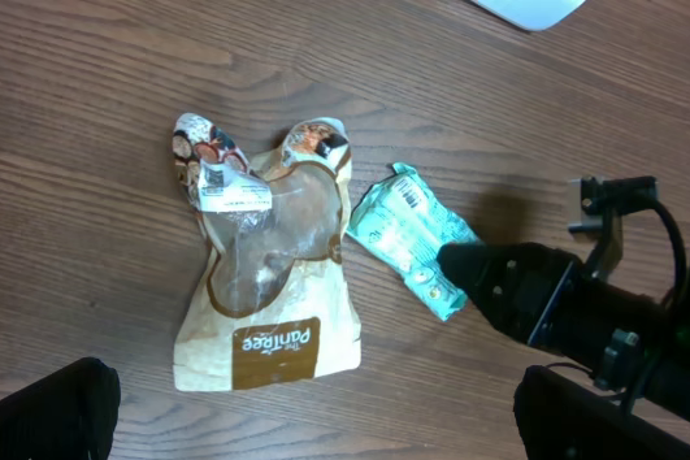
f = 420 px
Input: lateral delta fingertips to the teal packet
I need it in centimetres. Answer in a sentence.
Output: Laterally, the teal packet lies away from the gripper tips by 7.3 cm right.
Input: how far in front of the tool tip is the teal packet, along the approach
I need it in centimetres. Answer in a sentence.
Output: Moving straight along its axis, the tool tip reaches the level of the teal packet after 24.3 cm.
